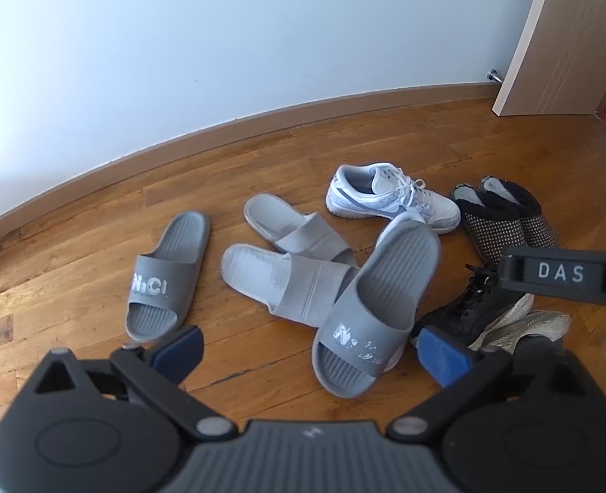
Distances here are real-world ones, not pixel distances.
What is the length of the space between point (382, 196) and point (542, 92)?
28.75 inches

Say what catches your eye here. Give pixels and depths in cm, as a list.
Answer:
- wooden skirting board (222, 133): 66.2 cm
- black trainer (471, 309): 37.9 cm
- dark grey slide (168, 275): 47.0 cm

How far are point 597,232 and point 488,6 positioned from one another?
2.051 ft

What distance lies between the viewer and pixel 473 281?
409 millimetres

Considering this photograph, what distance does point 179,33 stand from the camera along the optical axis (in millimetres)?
461

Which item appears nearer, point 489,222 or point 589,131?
point 489,222

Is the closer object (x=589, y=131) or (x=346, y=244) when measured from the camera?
(x=346, y=244)

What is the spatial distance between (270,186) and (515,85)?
0.71 m

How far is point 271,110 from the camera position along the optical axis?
673 mm

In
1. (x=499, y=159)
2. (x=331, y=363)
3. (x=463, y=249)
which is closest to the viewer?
(x=331, y=363)

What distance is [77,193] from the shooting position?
61.0 centimetres

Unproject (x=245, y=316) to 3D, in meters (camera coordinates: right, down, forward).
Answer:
(-0.086, 0.104, 0.477)

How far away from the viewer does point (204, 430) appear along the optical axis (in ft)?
0.19

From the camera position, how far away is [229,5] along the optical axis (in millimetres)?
453

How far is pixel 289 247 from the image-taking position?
490mm

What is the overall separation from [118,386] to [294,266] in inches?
14.45

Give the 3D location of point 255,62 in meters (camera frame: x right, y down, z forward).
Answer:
(-0.096, -0.358, 0.568)

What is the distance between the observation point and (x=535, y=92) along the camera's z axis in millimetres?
703
